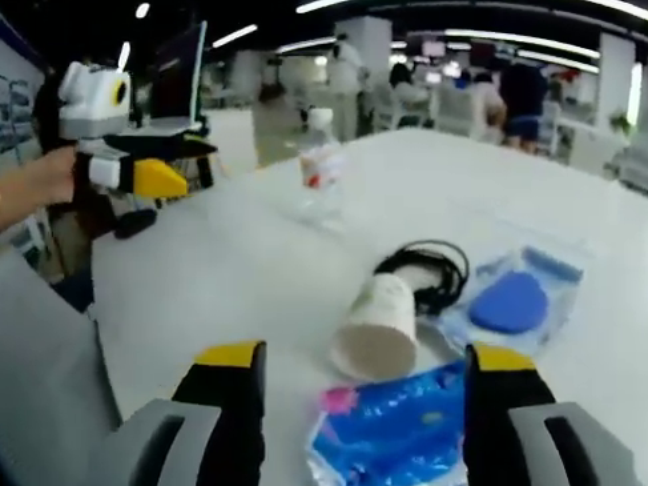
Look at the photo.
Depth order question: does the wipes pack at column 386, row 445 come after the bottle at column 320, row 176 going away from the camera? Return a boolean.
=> false
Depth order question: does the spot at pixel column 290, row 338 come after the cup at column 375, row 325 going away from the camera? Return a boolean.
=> true
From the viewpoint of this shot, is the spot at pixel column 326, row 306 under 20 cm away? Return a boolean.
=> false
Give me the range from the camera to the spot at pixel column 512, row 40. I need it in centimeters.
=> Depth: 337.1 cm.
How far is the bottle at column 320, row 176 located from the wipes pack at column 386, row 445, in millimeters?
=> Around 330 mm.
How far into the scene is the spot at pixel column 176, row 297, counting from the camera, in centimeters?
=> Roughly 31.5 cm from the viewpoint.
